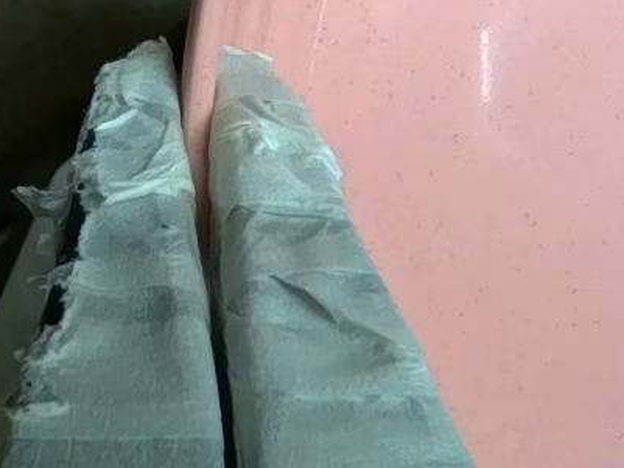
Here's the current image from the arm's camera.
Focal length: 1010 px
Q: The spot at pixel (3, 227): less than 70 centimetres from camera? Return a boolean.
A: True
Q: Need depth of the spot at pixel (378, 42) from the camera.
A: Roughly 0.158 metres
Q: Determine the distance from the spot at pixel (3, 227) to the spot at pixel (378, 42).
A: Roughly 0.330 metres
